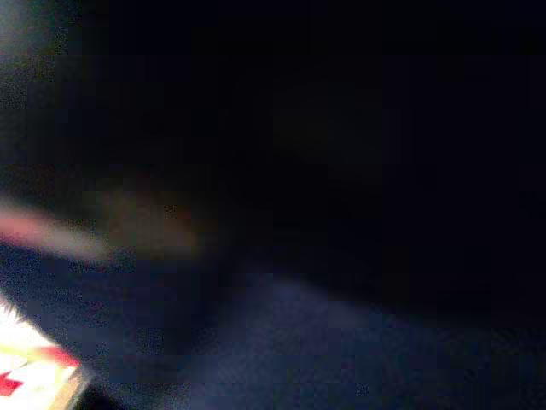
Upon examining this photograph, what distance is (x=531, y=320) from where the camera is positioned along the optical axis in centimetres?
7.8

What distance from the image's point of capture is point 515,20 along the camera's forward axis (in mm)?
89

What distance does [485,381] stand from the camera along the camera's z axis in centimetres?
7.6

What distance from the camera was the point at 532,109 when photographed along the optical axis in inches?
3.51

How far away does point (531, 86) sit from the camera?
88 mm

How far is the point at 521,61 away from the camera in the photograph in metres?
0.09

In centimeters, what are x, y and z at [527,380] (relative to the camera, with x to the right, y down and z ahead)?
(5.4, 3.8, 7.4)

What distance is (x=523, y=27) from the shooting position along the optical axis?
0.09 metres

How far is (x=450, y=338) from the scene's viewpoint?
3.14 inches

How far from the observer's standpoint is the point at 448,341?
80 millimetres
